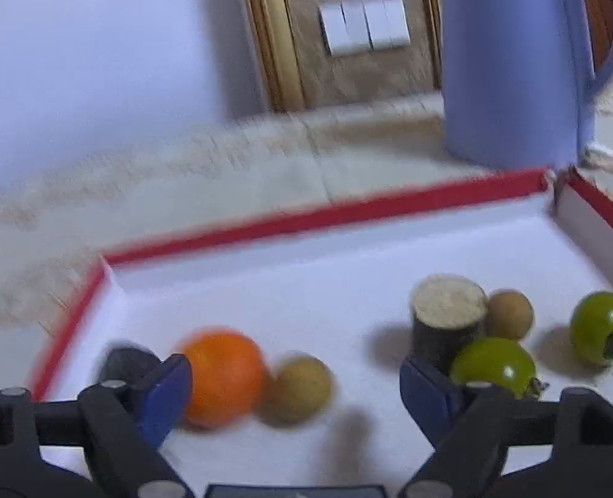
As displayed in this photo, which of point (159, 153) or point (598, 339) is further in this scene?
point (159, 153)

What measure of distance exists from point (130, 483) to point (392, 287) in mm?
201

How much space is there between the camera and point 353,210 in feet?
0.899

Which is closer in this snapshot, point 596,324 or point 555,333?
point 596,324

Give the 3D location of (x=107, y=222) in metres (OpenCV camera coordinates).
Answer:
(-0.190, -0.025, 0.407)

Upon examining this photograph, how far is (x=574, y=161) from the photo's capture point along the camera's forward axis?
0.341 metres

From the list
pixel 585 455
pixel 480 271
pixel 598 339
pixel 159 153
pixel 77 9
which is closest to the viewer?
pixel 585 455

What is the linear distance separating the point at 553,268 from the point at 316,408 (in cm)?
15.7

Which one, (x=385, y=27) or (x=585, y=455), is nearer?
(x=585, y=455)

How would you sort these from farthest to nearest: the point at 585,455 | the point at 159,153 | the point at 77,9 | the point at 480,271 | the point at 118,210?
the point at 77,9 → the point at 159,153 → the point at 118,210 → the point at 480,271 → the point at 585,455

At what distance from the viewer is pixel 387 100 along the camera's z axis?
870 millimetres

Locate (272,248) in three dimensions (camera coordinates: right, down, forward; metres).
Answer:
(-0.021, 0.000, 0.279)

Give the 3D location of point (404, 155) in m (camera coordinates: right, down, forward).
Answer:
(0.093, -0.089, 0.421)

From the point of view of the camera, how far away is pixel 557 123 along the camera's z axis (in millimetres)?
324

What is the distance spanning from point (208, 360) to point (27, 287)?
0.243 metres

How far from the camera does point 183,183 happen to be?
0.453m

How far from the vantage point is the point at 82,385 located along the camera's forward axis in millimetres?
218

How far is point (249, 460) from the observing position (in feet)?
0.553

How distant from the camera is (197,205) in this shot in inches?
15.71

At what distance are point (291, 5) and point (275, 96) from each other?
17.7 centimetres

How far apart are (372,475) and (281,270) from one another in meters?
0.151

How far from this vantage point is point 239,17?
80.4 cm

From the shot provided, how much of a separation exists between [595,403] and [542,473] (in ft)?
0.109
